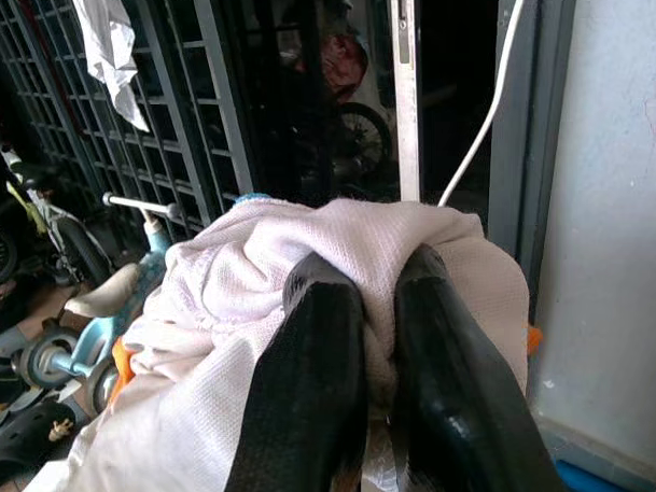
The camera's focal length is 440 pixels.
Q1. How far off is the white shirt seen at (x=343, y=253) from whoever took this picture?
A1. 3.0 in

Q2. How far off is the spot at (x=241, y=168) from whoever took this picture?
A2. 44.3 in

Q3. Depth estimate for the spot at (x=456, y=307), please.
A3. 2.6 in

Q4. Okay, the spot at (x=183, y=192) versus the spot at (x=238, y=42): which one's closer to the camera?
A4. the spot at (x=238, y=42)

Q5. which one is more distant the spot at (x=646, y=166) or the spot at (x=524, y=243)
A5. the spot at (x=524, y=243)

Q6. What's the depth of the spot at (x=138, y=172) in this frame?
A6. 59.5 in

